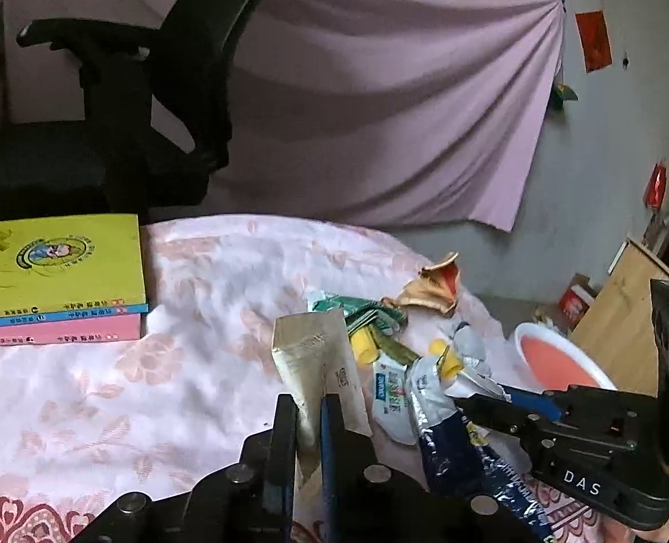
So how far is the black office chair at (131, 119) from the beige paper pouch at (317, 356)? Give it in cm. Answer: around 36.3 cm
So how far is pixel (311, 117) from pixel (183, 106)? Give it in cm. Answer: around 43.6 cm
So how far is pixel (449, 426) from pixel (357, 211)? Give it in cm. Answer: around 106.3 cm
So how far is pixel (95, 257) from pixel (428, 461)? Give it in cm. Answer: around 24.1 cm
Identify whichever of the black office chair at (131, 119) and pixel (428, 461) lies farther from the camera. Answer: the black office chair at (131, 119)
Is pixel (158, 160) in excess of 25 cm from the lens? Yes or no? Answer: yes
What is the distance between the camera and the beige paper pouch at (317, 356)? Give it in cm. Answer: around 11.9 cm
